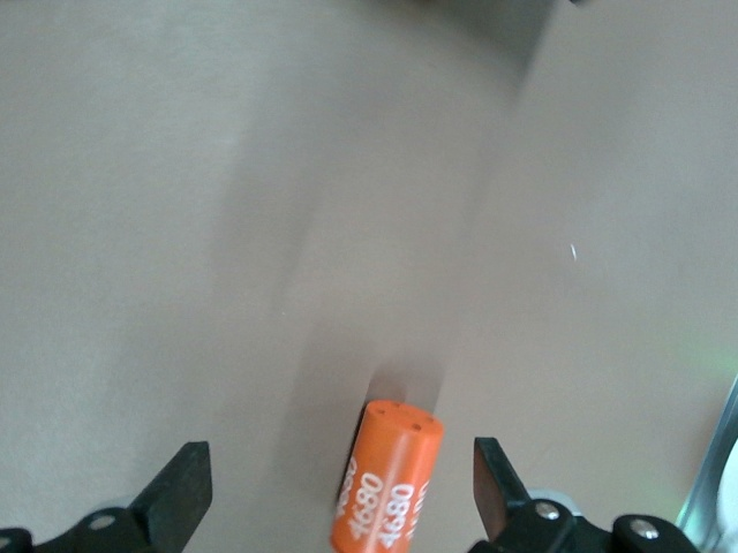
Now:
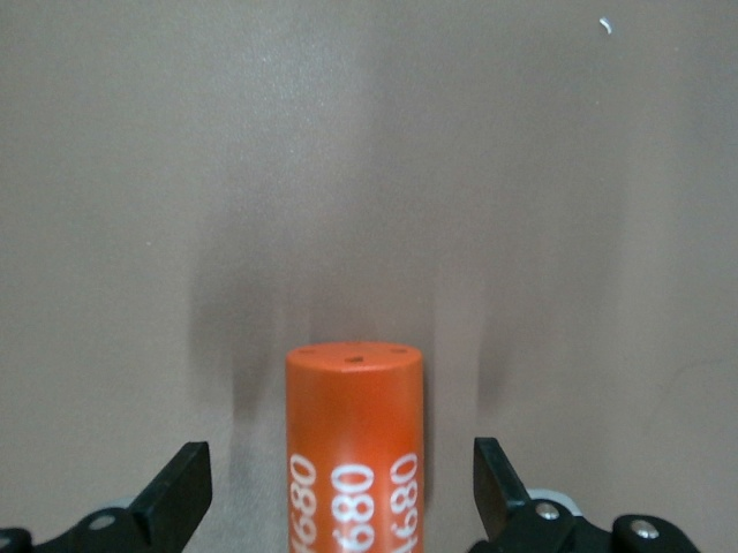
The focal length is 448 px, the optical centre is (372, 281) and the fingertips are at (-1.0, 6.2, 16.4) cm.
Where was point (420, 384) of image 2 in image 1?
[442, 442]
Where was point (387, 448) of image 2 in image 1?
[422, 477]
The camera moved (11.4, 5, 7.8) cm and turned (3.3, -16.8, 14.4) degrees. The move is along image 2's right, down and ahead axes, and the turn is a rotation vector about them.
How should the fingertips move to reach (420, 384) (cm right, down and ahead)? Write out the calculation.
Same point in image 1: (442, 442)
Lens distortion: small
With the camera's turn undone = (442, 442) rotated by (-3.3, 16.8, -14.4) degrees = (638, 448)
Disparity in x = 638 - 420 = 218 px
Pixels from centre = 638 - 372 = 266 px
Depth = (focal length * move right - pixels from centre * move ahead) / disparity = (448 * 11.4 - 266 * 7.8) / 218 = (5107.2 - 2074.8) / 218 = 3032.4 / 218 = 13.9 cm
Right of the camera = (x - centre x) * depth / focal length = (420 - 372) * 13.9 / 448 = 1.5 cm
Down from the camera = (y - centre y) * depth / focal length = (384 - 281) * 13.9 / 448 = 3.2 cm
From the fingertips = (right, down, depth) - fingertips = (1.5, 3.2, 13.9) - (-1.0, 6.2, 16.4) = (2.5, -3.0, -2.5) cm
Would the fingertips close on that exact spot? no
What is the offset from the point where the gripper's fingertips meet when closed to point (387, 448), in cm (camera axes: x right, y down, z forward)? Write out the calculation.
Same point in image 1: (422, 477)
Lens distortion: small
With the camera's turn undone = (422, 477) rotated by (-3.3, 16.8, -14.4) degrees = (625, 491)
Disparity in x = 625 - 387 = 238 px
Pixels from centre = 625 - 372 = 253 px
Depth = (focal length * move right - pixels from centre * move ahead) / disparity = (448 * 11.4 - 253 * 7.8) / 238 = (5107.2 - 1973.4) / 238 = 3133.8 / 238 = 13.2 cm
Right of the camera = (x - centre x) * depth / focal length = (387 - 372) * 13.2 / 448 = 0.4 cm
Down from the camera = (y - centre y) * depth / focal length = (448 - 281) * 13.2 / 448 = 4.9 cm
From the fingertips = (right, down, depth) - fingertips = (0.4, 4.9, 13.2) - (-1.0, 6.2, 16.4) = (1.4, -1.3, -3.2) cm
Would the fingertips close on that exact spot? maybe
